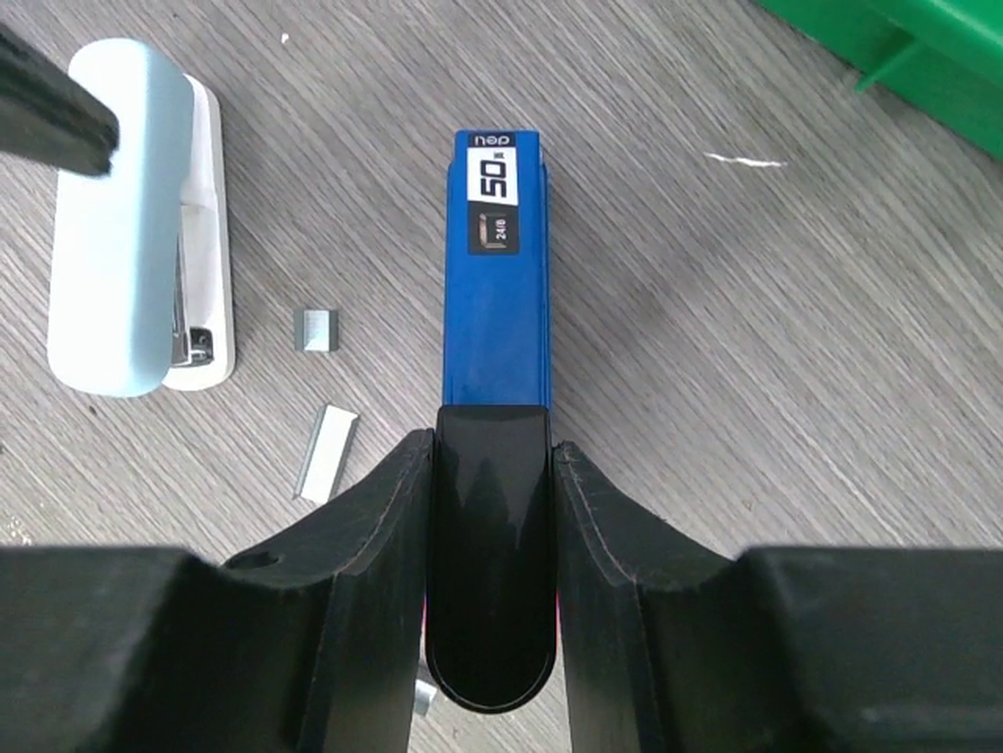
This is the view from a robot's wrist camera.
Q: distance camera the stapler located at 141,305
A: around 16.9 cm
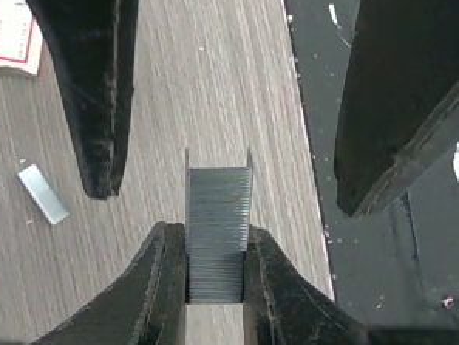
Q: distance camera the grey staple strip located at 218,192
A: around 11.6 cm
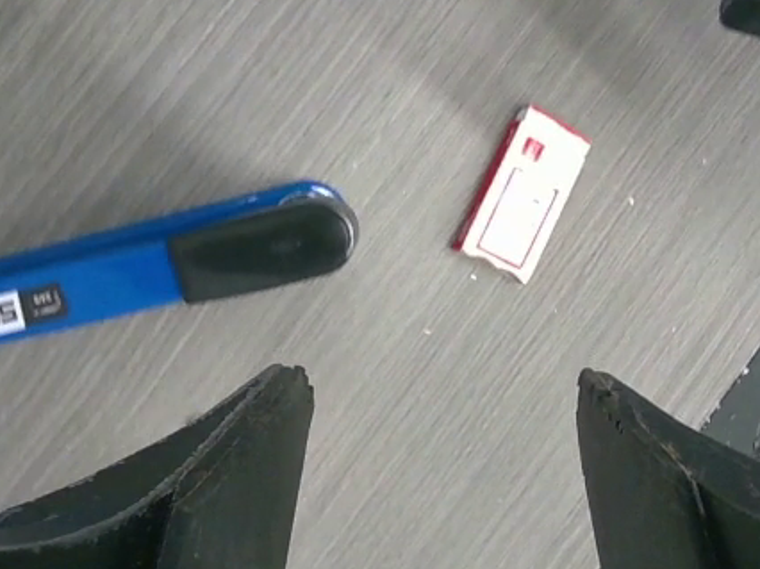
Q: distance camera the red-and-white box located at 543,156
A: around 33.0 cm
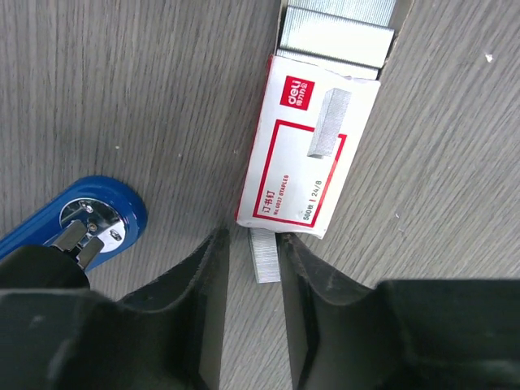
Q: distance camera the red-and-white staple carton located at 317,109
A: around 11.1 cm
